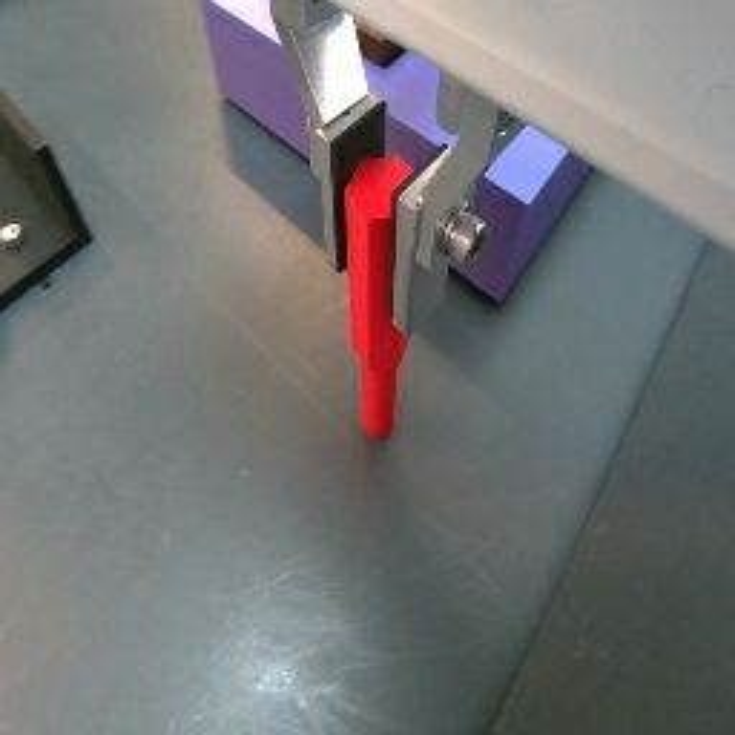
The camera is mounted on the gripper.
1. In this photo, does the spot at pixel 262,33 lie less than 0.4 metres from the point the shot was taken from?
Yes.
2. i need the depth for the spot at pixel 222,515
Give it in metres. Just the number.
0.189
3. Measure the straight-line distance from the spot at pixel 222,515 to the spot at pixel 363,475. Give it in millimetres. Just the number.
61
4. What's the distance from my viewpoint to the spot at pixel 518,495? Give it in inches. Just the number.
7.6
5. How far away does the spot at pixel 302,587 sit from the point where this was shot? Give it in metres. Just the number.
0.177
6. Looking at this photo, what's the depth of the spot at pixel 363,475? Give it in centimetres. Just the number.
19.7
